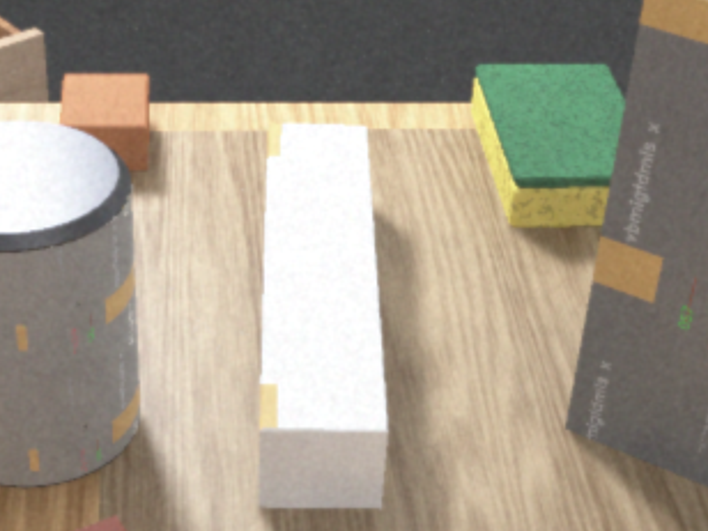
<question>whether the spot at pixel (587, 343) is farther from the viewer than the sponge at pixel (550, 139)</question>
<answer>no</answer>
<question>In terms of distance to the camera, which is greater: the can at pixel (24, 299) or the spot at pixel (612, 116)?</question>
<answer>spot at pixel (612, 116)</answer>
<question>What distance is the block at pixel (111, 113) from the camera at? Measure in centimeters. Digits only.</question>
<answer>69.4</answer>
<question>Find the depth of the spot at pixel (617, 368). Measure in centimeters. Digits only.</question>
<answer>54.4</answer>
